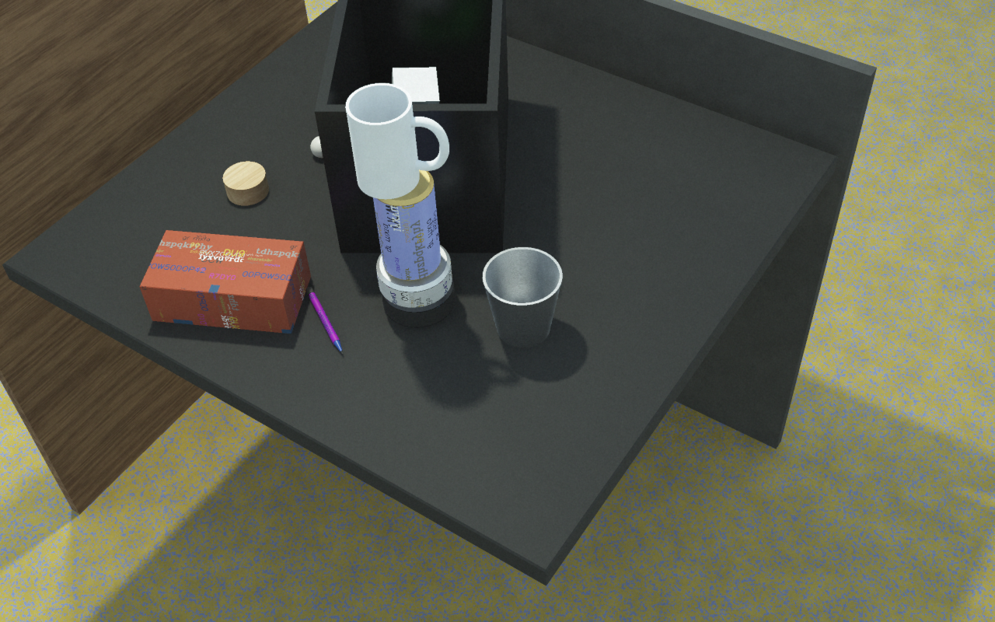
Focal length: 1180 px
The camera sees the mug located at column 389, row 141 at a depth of 117 cm.
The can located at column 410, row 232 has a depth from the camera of 126 cm.
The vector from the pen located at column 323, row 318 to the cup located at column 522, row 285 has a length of 23 cm.
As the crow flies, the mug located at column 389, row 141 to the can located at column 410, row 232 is 12 cm.
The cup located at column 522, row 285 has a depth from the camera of 136 cm.
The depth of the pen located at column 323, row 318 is 137 cm.
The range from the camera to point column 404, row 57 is 158 cm.
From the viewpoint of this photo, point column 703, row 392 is 208 cm away.
